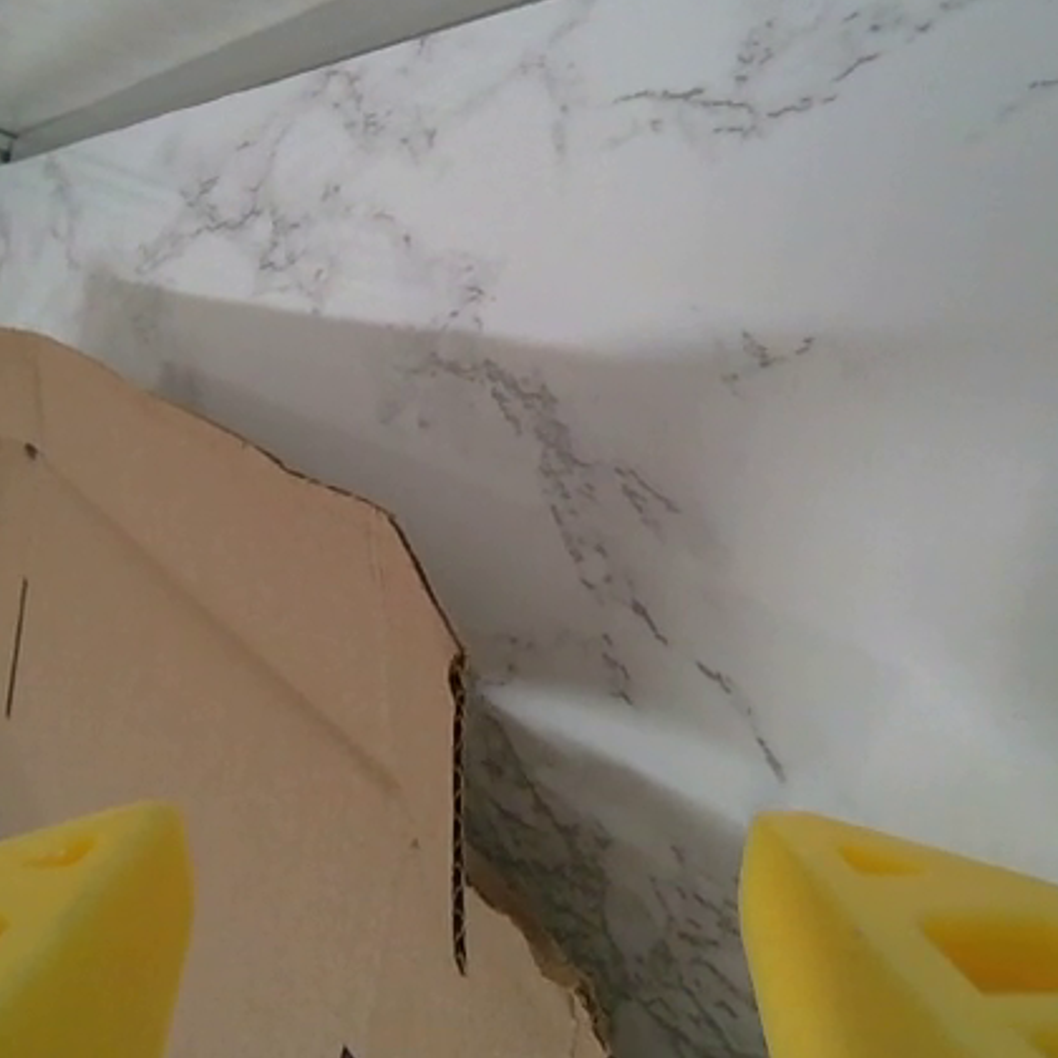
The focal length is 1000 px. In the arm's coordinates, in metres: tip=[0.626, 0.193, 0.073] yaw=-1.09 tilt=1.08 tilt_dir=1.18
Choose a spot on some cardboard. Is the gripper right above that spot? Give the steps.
Cardboard: pixel (139, 613)
Spot straight below the gripper: (790, 839)
Offset right in the picture ~ -0.221 m
Offset up in the picture ~ 0.058 m
Picture right, in the arm's axes = (cos(yaw), sin(yaw)) = (cos(-1.09), sin(-1.09)) = (0.462, -0.887)
Picture up, in the arm's axes = (-sin(yaw), cos(yaw)) = (0.887, 0.462)
Move = offset right * picture right + offset up * picture up = -0.221 * (0.462, -0.887) + 0.058 * (0.887, 0.462) = (-0.051, 0.223) m
New position = tip + move = (0.626, 0.193) + (-0.051, 0.223) = (0.575, 0.416) m
Distance to move = sqrt((-0.051)**2 + 0.223**2) = 0.229 m
Lined up (within 0.02 m)? 0.229 >= 0.02, so no
